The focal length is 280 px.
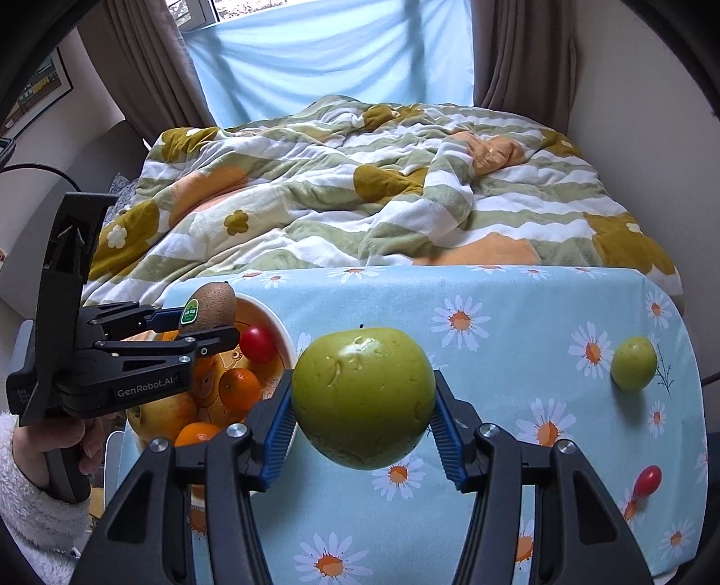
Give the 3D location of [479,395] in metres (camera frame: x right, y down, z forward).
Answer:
(0.097, 0.072, 0.202)

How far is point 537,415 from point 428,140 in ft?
2.58

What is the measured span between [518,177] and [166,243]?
37.71 inches

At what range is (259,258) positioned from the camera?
1.674ft

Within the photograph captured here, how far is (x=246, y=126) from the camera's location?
965mm

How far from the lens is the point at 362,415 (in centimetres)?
7.9

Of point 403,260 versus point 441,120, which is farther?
point 441,120

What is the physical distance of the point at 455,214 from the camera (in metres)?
0.49

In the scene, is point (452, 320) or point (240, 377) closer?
point (240, 377)

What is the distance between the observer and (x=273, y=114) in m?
1.11

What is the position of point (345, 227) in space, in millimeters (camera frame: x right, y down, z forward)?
(-32, -172, 573)

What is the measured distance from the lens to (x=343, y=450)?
8.3cm

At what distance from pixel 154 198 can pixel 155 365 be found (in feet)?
2.54

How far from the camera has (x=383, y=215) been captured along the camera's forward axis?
49.3 cm

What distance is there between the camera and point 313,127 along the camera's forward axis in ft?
2.53

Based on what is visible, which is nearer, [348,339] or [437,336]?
[348,339]

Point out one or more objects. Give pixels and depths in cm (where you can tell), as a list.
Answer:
- light blue daisy tablecloth (518, 324): 22.6 cm
- kiwi (212, 306): 18.4 cm
- white fleece sleeve (41, 495)
- large green apple (362, 396): 7.9 cm
- bowl (281, 333): 21.5 cm
- small green fruit (633, 363)

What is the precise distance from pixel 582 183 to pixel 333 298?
76.4 cm
